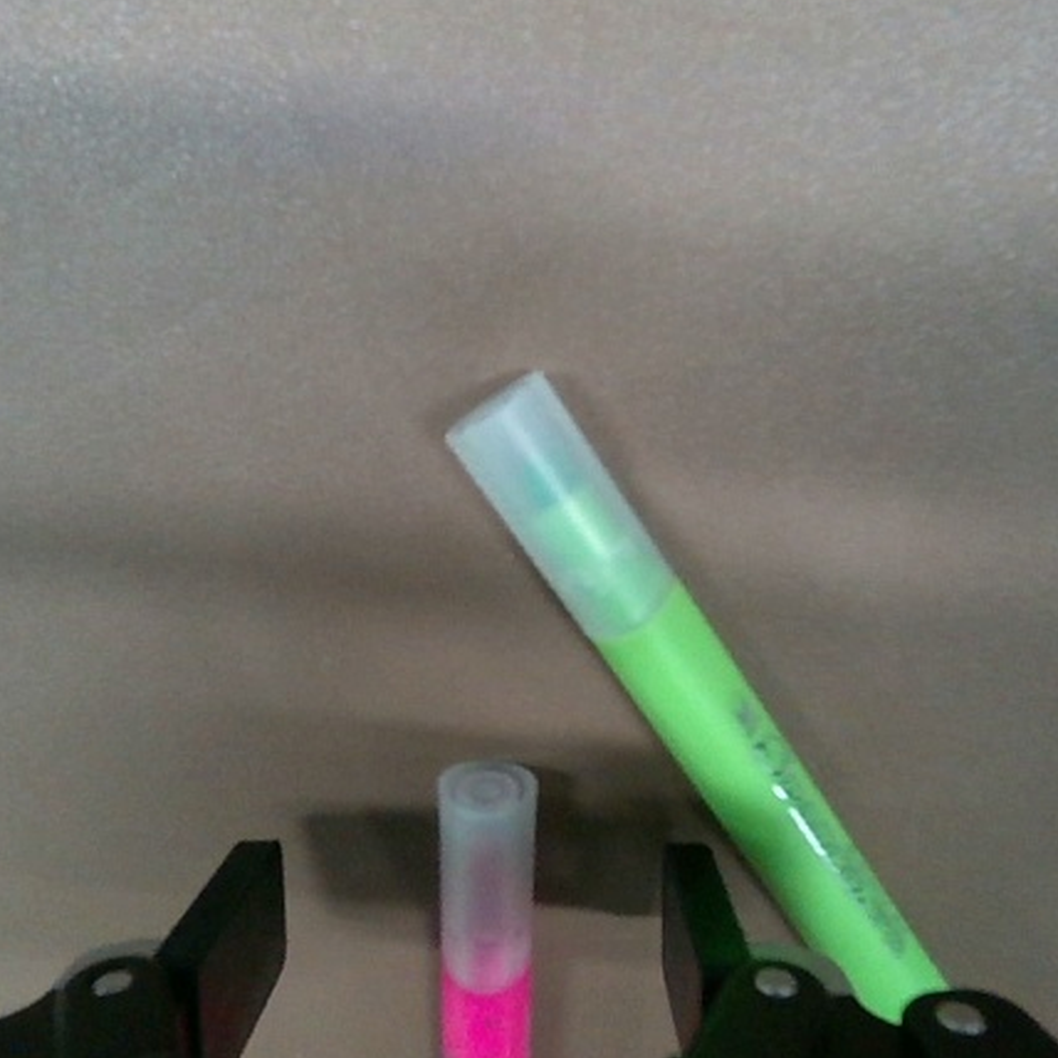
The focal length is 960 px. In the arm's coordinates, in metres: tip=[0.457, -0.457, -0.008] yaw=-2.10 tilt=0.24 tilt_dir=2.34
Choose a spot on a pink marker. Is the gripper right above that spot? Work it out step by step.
Pink marker: at (488, 1012)
Where the gripper would land: (471, 926)
Gap right in the image ≈ 0.003 m
Gap up in the image ≈ -0.012 m
Image right, in the arm's axes = (cos(yaw), sin(yaw)) = (cos(-2.10), sin(-2.10)) = (-0.505, -0.863)
Image up, in the arm's axes = (-sin(yaw), cos(yaw)) = (0.863, -0.505)
Move = gap right × image right + gap up × image up = 0.003 × (-0.505, -0.863) + (-0.012) × (0.863, -0.505) = (-0.012, 0.003) m
New position = tip + move = (0.457, -0.457) + (-0.012, 0.003) = (0.445, -0.454) m
Length of the move = √((-0.012)² + 0.003²) = 0.012 m
Lined up (within 0.02 m)? 0.012 < 0.02, so yes
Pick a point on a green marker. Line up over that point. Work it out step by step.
Green marker: at (723, 730)
Where the gripper would land: (471, 926)
Gap right in the image ≈ 0.040 m
Gap up in the image ≈ 0.040 m
Image right, in the arm's axes = (cos(yaw), sin(yaw)) = (cos(-2.10), sin(-2.10)) = (-0.505, -0.863)
Image up, in the arm's axes = (-sin(yaw), cos(yaw)) = (0.863, -0.505)
Move = gap right × image right + gap up × image up = 0.040 × (-0.505, -0.863) + 0.040 × (0.863, -0.505) = (0.014, -0.055) m
New position = tip + move = (0.457, -0.457) + (0.014, -0.055) = (0.471, -0.512) m
Length of the move = √(0.014² + (-0.055)²) = 0.057 m
Lined up before moving (within 0.02 m)? 0.057 ≥ 0.02, so no
